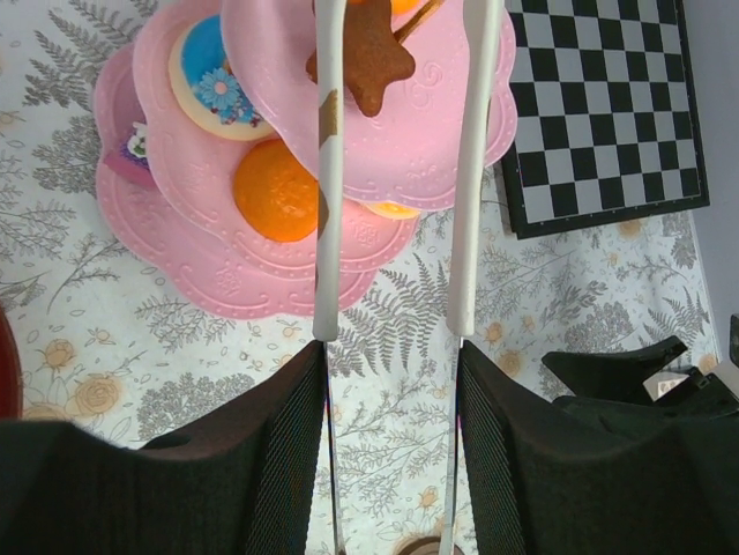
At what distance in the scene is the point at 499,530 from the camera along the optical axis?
7.9 centimetres

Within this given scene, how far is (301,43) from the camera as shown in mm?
209

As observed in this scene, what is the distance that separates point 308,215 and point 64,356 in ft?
0.69

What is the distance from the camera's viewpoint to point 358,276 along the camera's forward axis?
43.7 centimetres

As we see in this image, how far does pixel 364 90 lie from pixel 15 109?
0.939 ft

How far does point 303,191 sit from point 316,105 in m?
0.10

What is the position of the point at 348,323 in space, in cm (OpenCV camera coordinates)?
(-1.8, 4.1, 44.5)

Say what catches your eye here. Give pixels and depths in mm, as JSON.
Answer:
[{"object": "pink three-tier cake stand", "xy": [198, 260], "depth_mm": 391}, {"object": "brown star biscuit", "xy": [371, 52], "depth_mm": 217}]

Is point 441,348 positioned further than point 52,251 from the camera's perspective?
Yes

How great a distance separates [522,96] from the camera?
0.50 meters

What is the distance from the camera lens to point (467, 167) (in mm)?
128

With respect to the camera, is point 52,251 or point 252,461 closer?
point 252,461

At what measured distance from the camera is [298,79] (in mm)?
208

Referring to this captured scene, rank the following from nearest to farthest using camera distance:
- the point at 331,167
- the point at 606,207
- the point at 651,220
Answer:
the point at 331,167
the point at 606,207
the point at 651,220

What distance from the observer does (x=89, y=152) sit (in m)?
0.38

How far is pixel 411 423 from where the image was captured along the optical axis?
466 millimetres

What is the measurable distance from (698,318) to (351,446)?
49.0 cm

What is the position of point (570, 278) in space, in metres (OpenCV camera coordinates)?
(0.226, 0.001, 0.543)
